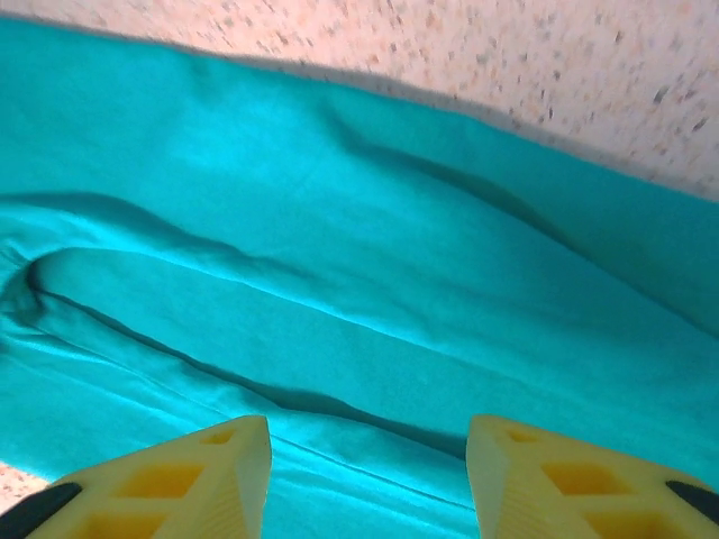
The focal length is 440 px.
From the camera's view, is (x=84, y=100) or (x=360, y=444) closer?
(x=360, y=444)

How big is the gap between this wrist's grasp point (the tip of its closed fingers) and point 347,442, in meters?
0.087

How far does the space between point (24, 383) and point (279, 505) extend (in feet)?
0.483

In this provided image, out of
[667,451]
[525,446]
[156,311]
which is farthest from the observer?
[156,311]

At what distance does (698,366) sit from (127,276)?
9.13 inches

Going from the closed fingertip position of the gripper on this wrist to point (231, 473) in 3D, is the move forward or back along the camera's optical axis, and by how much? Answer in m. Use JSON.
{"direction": "back", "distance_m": 0.022}

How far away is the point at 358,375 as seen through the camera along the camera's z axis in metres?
0.178

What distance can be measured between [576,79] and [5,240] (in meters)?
0.252

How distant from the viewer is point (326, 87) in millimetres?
174

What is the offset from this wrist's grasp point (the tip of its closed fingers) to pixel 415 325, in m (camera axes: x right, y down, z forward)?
(0.019, -0.015, 0.075)

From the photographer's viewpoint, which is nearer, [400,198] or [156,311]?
[400,198]

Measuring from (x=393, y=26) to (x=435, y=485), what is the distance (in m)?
0.178

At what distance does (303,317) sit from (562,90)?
13.1 centimetres

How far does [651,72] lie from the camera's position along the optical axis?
150mm

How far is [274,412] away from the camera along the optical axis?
0.181 metres

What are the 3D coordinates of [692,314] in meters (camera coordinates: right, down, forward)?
(0.112, 0.014, 0.147)

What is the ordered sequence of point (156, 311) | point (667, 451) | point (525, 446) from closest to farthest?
point (525, 446)
point (667, 451)
point (156, 311)

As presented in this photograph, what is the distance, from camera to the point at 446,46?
0.168 m

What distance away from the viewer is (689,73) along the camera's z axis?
0.148 metres

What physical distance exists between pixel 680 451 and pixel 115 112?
26.5 cm

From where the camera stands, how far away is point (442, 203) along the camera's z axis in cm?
16.4

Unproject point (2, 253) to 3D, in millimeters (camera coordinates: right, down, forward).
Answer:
(-164, -10, 199)

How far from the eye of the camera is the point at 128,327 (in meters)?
0.205

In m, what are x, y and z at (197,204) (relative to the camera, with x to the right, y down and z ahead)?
(-0.071, -0.030, 0.190)

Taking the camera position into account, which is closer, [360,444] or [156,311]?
[360,444]

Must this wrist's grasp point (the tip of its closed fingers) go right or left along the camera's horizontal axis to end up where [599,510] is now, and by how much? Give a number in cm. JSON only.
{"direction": "right", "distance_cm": 3.0}

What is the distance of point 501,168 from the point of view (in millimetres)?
160
